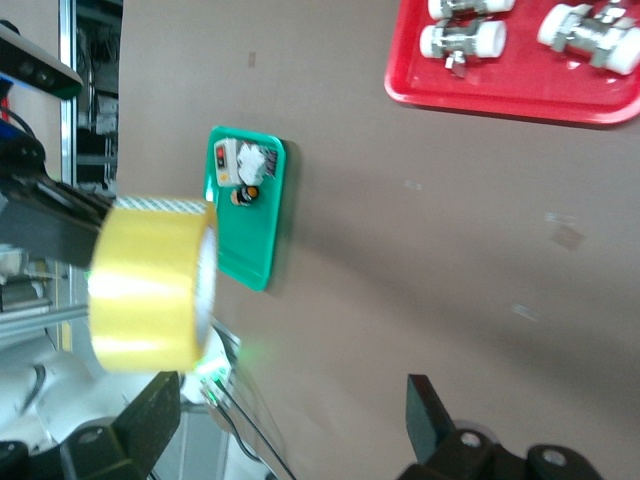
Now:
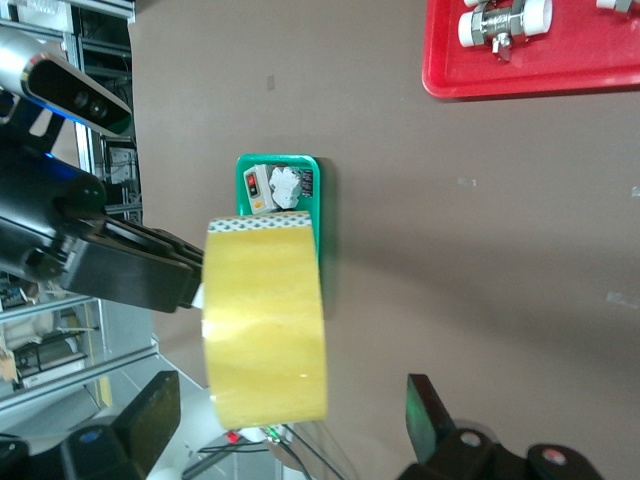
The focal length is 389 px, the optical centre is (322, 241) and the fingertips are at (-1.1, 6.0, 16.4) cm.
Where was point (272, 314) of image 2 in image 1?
[151, 283]
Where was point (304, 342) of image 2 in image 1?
[175, 309]
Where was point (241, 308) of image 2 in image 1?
[126, 274]
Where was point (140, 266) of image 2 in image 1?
[57, 226]
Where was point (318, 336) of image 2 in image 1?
[187, 306]
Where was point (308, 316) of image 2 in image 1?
[181, 288]
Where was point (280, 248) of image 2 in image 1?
[170, 230]
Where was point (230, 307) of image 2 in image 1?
[117, 272]
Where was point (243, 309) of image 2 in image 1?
[127, 275]
